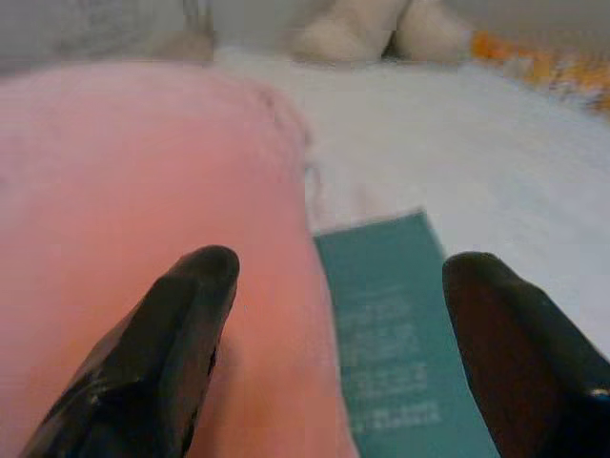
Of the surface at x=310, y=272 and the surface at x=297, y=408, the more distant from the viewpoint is the surface at x=310, y=272.
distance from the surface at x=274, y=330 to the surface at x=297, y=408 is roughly 2.9 centimetres
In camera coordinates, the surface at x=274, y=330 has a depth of 15.0 centimetres.
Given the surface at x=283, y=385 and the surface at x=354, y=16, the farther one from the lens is the surface at x=354, y=16.
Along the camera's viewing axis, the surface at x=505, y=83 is 87.4 centimetres out.
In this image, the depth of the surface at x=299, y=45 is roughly 97.0 centimetres.
